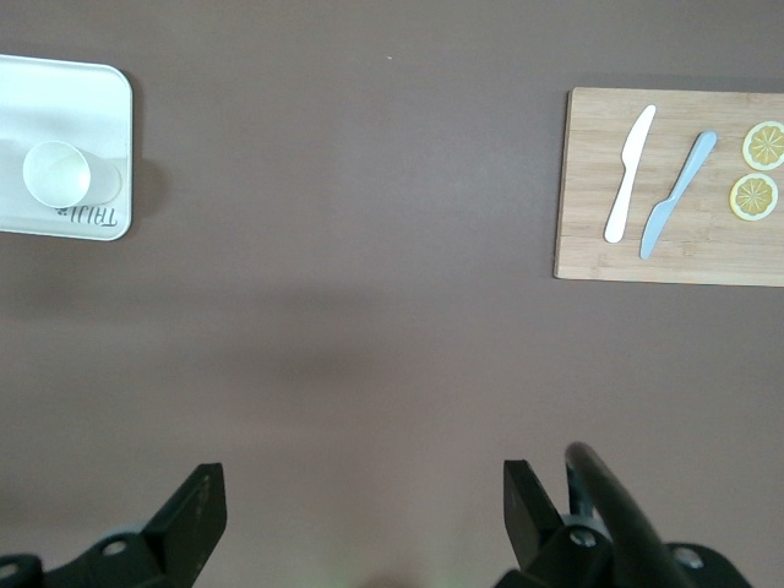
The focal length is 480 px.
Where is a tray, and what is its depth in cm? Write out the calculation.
Position in the image: (75, 103)
Edges: (66, 61), (66, 237)
Apparent size = 237 − 61 = 176 px
Physical size ≈ 22.2 cm
Distance from the camera = focal length × physical size ÷ apparent size = 480 × 22.2 ÷ 176 = 60.5 cm
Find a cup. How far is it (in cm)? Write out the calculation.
Position in the image: (66, 177)
Edges: (71, 145), (71, 206)
Apparent size = 206 − 145 = 61 px
Physical size ≈ 7.1 cm
Distance from the camera = focal length × physical size ÷ apparent size = 480 × 7.1 ÷ 61 = 55.9 cm
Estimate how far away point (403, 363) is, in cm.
65.3
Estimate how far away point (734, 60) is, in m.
0.59
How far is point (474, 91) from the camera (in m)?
0.60
